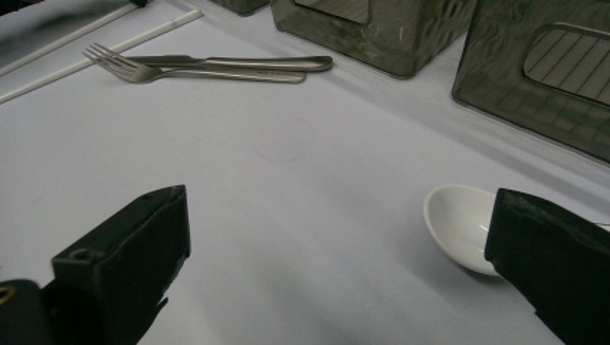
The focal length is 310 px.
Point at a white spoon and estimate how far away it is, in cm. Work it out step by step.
Location: (458, 204)
Endpoints: (458, 184), (461, 263)
Size in pixels = √((461 − 458)² + (263 − 184)²) = 79 px
Physical size ≈ 3.6 cm
Distance from the camera = focal length × physical size / size in pixels = 310 × 3.6 / 79 = 14.1 cm
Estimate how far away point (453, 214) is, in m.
0.15
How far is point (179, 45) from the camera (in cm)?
30.3
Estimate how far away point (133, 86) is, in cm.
26.7
